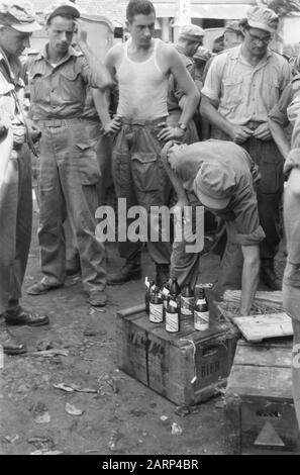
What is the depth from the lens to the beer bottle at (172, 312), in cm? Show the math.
Opposite edges: (172, 295), (172, 333)
Real span parallel to the image plane: about 25.5 cm
Span in pixels = 333 - 295 = 38 px
Focal length: about 670 px
Distance from the camera = focal length * real span / span in pixels = 670 * 25.5 / 38 = 449.6 cm
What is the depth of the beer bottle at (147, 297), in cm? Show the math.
Opposite edges: (148, 276), (148, 314)
Real span parallel to the image plane: about 27.4 cm
Span in pixels = 314 - 276 = 38 px
Distance from the camera = focal length * real span / span in pixels = 670 * 27.4 / 38 = 483.1 cm
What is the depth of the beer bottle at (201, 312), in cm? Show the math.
Opposite edges: (201, 288), (201, 331)
Real span parallel to the image plane: about 29.1 cm
Span in pixels = 331 - 288 = 43 px
Distance from the camera = focal length * real span / span in pixels = 670 * 29.1 / 43 = 453.4 cm
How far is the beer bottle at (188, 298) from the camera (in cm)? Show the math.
Opposite edges: (187, 284), (187, 316)
Real span parallel to the image plane: about 22.9 cm
Span in pixels = 316 - 284 = 32 px
Distance from the camera = focal length * real span / span in pixels = 670 * 22.9 / 32 = 479.5 cm
